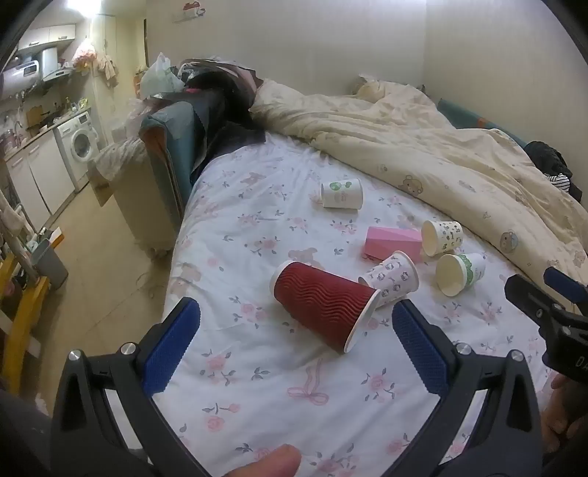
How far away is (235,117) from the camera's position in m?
0.939

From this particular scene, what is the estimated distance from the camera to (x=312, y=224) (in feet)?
1.419

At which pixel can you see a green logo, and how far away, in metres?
(335,186), 0.447 metres

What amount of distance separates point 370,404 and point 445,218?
437mm

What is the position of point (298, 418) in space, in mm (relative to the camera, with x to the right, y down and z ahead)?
(4, 198, 185)

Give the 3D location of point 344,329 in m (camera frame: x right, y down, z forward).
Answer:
(0.051, 0.098, 0.216)

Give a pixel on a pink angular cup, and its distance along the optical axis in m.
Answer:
[393,242], 0.341 m

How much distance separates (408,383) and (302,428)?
14.0 cm

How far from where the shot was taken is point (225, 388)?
0.209 metres

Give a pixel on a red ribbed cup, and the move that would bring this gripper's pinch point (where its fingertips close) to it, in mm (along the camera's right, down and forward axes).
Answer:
[323, 308], offset (30, 45, 105)

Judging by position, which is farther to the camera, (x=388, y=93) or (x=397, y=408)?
(x=388, y=93)

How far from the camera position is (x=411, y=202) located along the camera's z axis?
49.3cm

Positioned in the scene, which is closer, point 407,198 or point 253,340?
point 253,340

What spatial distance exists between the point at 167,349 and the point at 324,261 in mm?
311

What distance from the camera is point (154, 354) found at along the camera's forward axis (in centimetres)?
6.0

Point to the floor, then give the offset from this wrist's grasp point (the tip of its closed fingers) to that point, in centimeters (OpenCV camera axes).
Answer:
[103,249], offset (-112.5, 4.9, 84.1)

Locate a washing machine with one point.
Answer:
(79, 143)

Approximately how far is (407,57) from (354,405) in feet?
6.408

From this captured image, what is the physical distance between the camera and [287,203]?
47.2 cm

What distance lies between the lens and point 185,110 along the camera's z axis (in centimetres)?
44.4

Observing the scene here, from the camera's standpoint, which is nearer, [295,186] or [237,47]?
[295,186]

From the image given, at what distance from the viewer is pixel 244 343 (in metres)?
0.254

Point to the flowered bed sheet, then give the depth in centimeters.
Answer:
(257, 385), 21.6 centimeters
